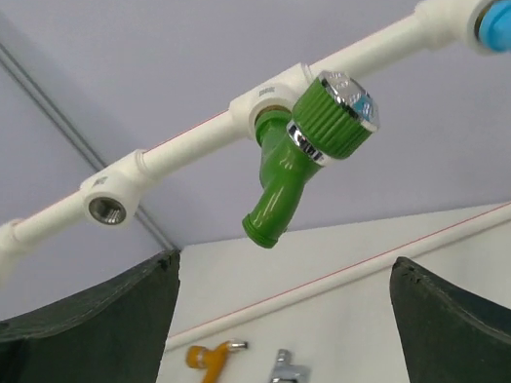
> To tow the green faucet near [334, 117] toward the nearer side edge of the picture, do you pull it left?
no
> If you index the photo as a matrix with rows counted from the top, does the silver faucet near [284, 372] sit in a later row than the green faucet near [334, 117]?
yes
> Would it be wrong to say the green faucet near [334, 117] is in the right half of the picture?
no
> Suppose a radar at the camera lens pinged once. Would the echo off the green faucet near [334, 117] arrive after the echo off the silver faucet near [284, 372]?
no
